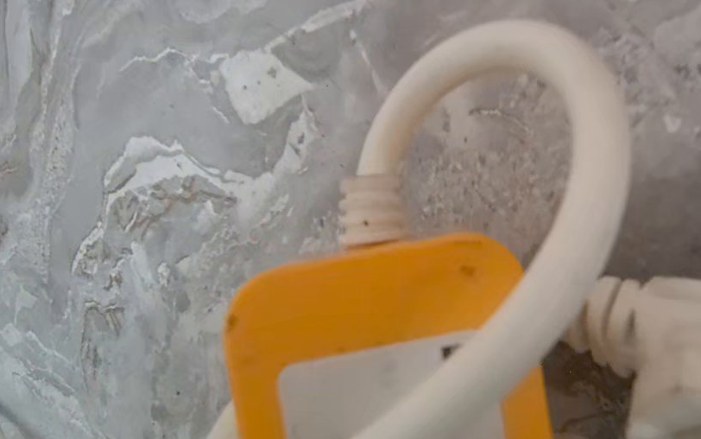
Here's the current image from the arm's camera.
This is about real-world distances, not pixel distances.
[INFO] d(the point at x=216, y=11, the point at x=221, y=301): 8.9 centimetres
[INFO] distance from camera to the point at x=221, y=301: 21.4 centimetres
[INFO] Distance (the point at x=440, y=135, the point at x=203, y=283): 11.6 centimetres
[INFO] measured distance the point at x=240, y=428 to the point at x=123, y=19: 18.2 centimetres
